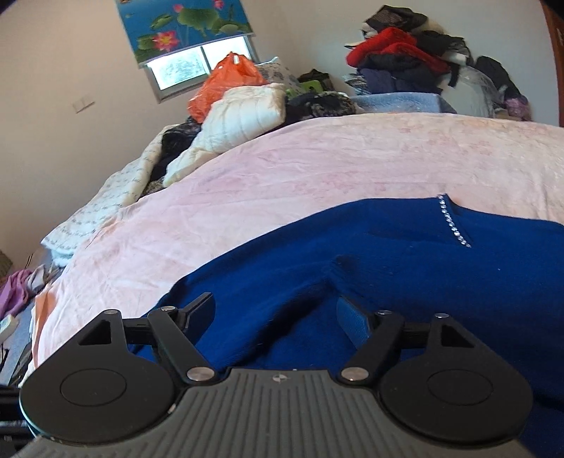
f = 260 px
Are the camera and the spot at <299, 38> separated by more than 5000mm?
no
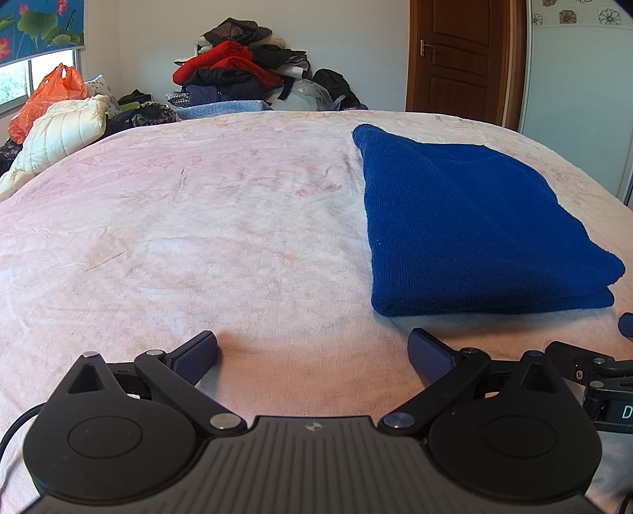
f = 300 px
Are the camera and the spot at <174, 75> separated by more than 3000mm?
no
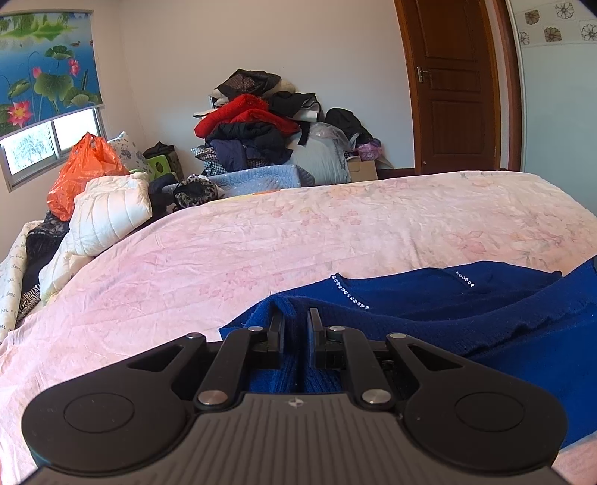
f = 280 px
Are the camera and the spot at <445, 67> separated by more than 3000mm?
no
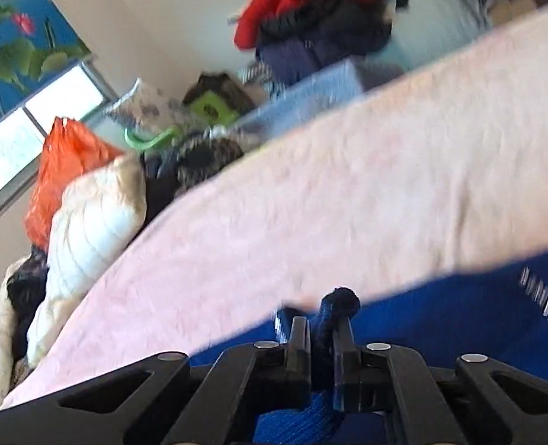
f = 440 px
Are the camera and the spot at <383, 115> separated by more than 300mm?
yes
